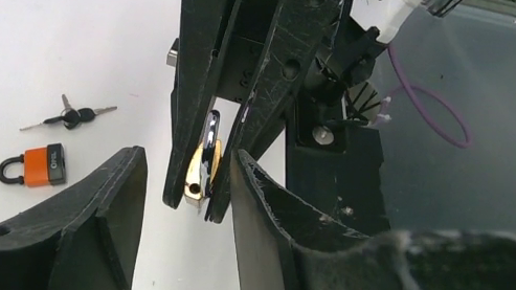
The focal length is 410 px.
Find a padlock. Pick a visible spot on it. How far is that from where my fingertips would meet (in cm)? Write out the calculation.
Where the fingertips would meet: pixel (186, 154), depth ≈ 15.0 cm
Padlock: pixel (44, 162), depth ≈ 45.7 cm
Forward = object depth − fingertip depth = 45.7 − 15.0 = 30.7 cm
Right of the fingertips ≈ -16.8 cm
Down from the fingertips ≈ 4.3 cm
Distance = √(forward² + right² + down²) = √(30.7² + (-16.8)² + 4.3²) = 35.3 cm
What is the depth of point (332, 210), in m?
0.51
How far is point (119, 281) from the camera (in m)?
0.11
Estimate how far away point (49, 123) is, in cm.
50.3
